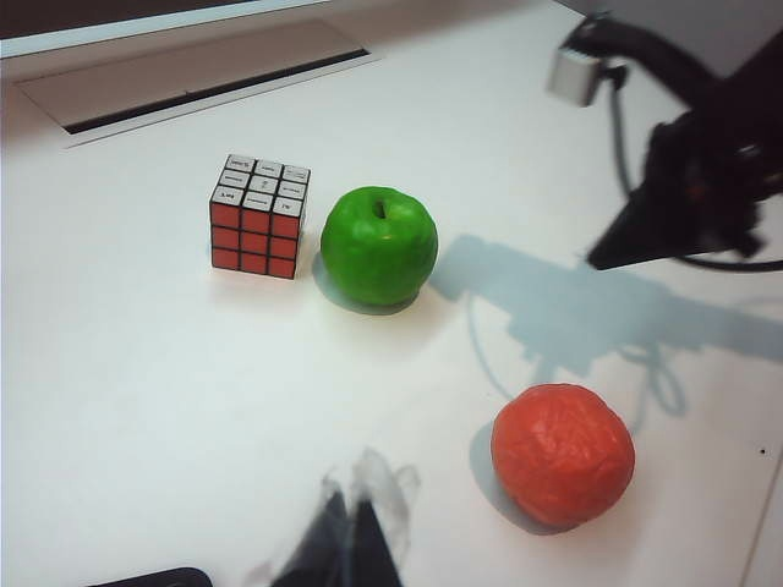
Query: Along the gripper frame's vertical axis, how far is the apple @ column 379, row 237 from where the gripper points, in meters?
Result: It's 0.058 meters down in the gripper's frame.
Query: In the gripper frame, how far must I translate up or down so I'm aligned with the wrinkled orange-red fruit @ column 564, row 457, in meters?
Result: Go 0.120 meters down.
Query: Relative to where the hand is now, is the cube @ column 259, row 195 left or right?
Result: Left, no doubt.
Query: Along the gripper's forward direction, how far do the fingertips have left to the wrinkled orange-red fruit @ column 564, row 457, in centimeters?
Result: 13.3 centimeters more.
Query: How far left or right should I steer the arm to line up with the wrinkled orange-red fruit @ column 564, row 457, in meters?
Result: 0.086 meters right, more or less.
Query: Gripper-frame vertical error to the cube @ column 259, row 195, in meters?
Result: The gripper should go 0.039 meters down.
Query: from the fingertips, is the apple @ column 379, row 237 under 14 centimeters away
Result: no
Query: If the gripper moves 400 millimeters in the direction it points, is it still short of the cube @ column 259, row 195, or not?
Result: no
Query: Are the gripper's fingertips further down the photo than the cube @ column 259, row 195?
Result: Yes.
